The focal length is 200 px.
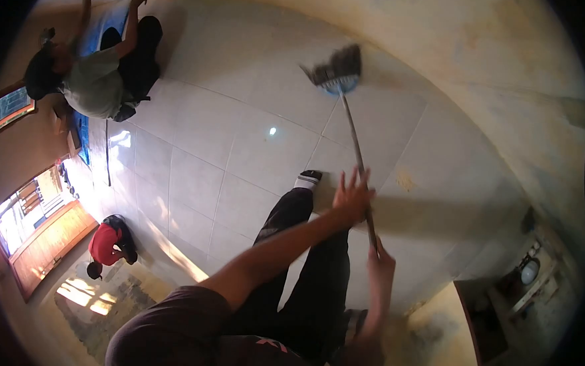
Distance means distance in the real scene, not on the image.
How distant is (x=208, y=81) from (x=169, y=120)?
387mm

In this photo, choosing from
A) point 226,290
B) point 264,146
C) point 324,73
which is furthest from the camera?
point 264,146

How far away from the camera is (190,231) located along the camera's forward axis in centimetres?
150.9

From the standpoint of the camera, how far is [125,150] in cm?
131.7

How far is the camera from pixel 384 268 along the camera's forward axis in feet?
1.32

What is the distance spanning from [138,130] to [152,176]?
38.4 cm

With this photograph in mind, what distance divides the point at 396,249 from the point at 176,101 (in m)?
1.70

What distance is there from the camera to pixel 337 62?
0.77 m

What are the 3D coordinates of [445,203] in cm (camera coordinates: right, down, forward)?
(98.9, 13.6, 103.6)

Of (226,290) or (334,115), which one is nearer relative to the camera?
(226,290)

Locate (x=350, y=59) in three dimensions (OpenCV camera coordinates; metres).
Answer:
(0.254, -0.534, 0.737)

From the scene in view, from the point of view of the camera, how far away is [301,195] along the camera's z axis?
1.02 m

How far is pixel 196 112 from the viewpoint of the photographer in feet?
3.35

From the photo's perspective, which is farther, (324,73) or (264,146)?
(264,146)

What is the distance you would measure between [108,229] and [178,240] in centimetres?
110.5

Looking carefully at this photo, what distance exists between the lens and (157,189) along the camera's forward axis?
1.36 meters

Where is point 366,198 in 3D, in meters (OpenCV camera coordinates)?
(0.190, 0.041, 0.499)

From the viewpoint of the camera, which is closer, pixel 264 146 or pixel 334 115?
pixel 334 115

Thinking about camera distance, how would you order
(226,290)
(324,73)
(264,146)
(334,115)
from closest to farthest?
(226,290)
(324,73)
(334,115)
(264,146)

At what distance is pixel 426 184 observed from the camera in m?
0.97

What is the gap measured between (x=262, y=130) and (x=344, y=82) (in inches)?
18.31

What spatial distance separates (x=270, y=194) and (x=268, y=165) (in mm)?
175

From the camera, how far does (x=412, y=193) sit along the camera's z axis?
100.2 cm
